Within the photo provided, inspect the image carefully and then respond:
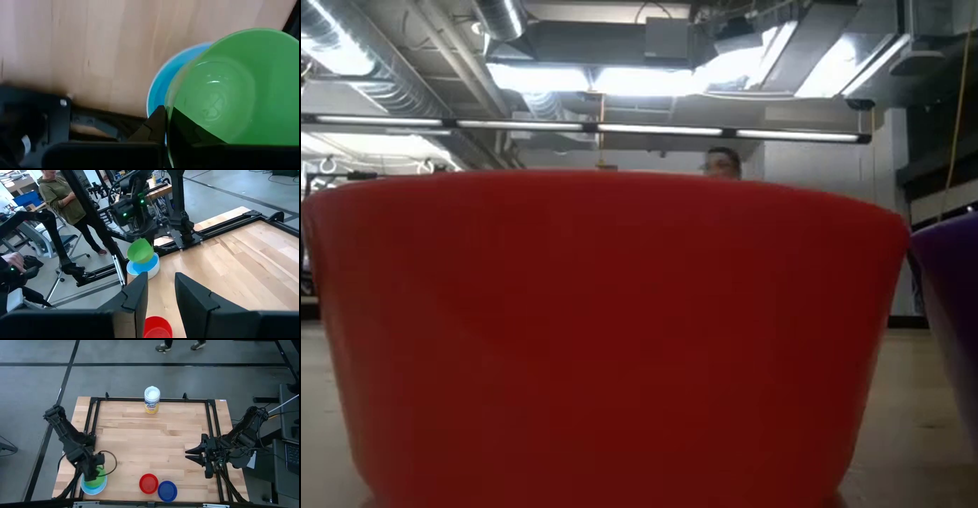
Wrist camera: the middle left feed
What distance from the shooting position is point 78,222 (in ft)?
7.667

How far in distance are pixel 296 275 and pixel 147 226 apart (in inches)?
19.51

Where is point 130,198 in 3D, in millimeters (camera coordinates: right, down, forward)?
(-58, -176, 477)

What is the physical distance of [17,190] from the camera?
4132 mm

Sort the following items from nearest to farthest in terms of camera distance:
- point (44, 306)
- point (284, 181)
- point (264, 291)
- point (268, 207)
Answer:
point (264, 291) → point (44, 306) → point (268, 207) → point (284, 181)

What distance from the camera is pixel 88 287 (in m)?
2.077

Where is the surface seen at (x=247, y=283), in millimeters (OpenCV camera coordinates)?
(332, 99, 505)

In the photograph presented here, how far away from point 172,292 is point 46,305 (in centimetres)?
162.4

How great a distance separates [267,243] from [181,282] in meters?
0.700

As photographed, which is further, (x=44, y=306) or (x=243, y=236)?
(x=44, y=306)

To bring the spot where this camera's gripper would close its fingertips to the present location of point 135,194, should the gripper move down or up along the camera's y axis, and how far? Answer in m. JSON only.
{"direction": "up", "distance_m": 0.204}

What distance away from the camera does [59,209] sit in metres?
2.131

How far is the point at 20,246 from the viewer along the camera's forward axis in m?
3.350

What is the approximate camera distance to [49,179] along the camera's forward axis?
201.3 centimetres

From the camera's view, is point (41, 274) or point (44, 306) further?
point (41, 274)

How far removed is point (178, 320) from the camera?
0.486m

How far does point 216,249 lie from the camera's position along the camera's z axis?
0.682 metres

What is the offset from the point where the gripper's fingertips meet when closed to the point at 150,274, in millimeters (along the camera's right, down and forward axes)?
(-3, 73, 561)

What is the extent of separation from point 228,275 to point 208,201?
2965 mm

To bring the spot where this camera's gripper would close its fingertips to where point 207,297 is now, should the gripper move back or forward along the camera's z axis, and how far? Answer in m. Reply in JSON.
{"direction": "back", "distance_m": 0.041}

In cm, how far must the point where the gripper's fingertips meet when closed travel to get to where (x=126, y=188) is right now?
44.3

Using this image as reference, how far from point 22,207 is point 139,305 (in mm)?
4682

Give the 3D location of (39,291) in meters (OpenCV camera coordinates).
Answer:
(-1.786, 0.609, 2.432)

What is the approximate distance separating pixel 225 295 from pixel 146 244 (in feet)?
1.061

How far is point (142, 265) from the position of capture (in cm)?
69.5

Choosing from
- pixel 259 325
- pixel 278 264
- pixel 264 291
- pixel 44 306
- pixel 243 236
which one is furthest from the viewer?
pixel 44 306

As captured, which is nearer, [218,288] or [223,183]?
[218,288]
